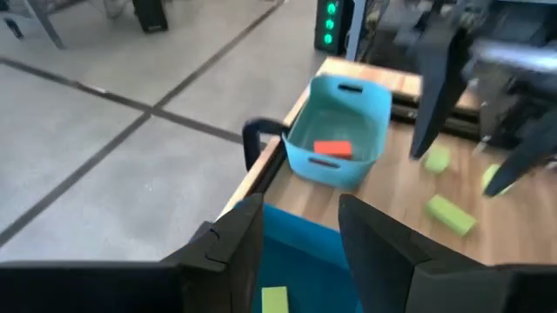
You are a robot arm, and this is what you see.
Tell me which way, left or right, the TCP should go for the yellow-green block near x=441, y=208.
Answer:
Right
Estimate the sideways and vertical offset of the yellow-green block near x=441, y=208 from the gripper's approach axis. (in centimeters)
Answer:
Right 22.4 centimeters and down 15.1 centimeters
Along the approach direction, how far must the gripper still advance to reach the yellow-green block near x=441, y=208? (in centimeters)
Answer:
26.3 centimeters
